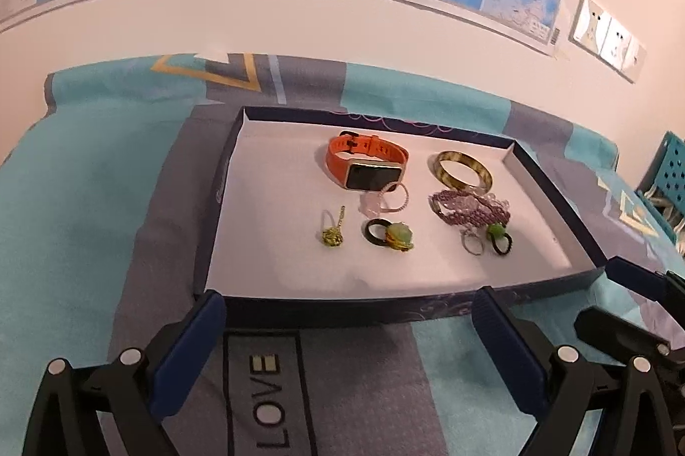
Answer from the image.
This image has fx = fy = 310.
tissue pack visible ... False.
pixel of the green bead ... [498, 232]
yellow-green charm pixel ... [333, 232]
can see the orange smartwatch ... True.
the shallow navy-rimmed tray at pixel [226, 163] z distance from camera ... 7.8 inches.
